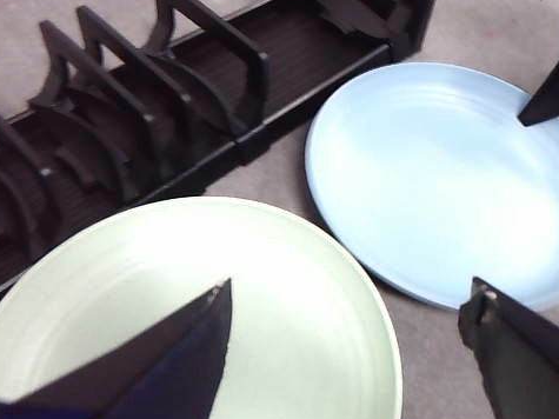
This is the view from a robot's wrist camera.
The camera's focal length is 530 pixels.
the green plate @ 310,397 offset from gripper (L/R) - 2.1 centimeters left
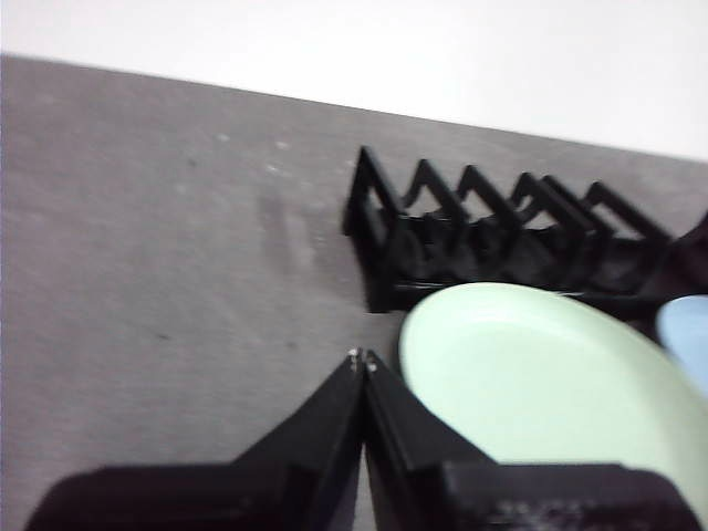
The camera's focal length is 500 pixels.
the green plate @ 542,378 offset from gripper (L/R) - 11.9 centimeters right
